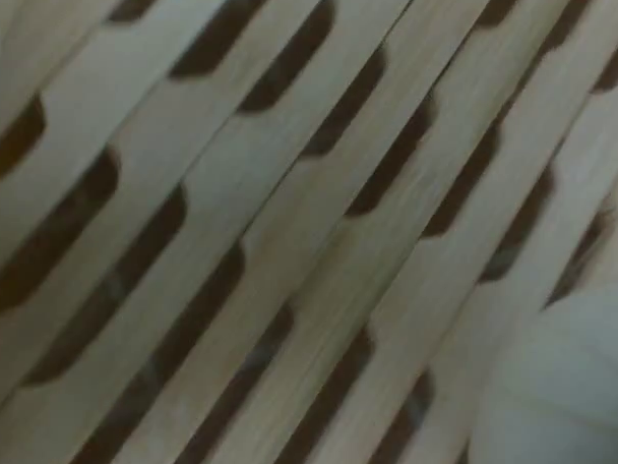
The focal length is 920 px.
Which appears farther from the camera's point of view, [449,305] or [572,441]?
[449,305]

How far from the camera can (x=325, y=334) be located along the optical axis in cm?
15.7

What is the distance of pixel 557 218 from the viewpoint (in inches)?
6.80

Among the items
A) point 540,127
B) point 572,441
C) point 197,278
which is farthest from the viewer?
point 540,127

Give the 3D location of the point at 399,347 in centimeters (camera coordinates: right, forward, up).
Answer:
(1.6, 15.9, -2.0)

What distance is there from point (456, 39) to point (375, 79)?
0.020 m

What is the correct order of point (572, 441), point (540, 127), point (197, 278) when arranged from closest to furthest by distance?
point (572, 441), point (197, 278), point (540, 127)

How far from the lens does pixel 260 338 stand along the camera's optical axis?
15.4 centimetres

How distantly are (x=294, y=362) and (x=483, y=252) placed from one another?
4.1 cm

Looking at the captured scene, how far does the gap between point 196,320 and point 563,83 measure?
8.7 cm

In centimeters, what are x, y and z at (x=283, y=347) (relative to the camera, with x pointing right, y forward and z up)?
(-0.4, 15.4, -1.9)

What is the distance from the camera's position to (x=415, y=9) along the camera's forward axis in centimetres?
17.4

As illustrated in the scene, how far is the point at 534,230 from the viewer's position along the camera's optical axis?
171mm

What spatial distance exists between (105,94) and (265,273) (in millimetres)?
39

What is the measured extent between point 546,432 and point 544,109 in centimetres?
7.7

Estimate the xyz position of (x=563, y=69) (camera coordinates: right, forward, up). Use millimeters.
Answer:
(51, 181, 32)

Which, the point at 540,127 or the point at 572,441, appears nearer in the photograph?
the point at 572,441

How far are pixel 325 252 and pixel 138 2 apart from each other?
0.053m

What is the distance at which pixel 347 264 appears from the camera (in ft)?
0.525

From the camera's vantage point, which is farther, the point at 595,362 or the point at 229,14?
the point at 229,14

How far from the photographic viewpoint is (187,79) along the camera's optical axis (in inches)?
6.22

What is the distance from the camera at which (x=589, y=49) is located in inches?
7.25

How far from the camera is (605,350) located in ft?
0.395
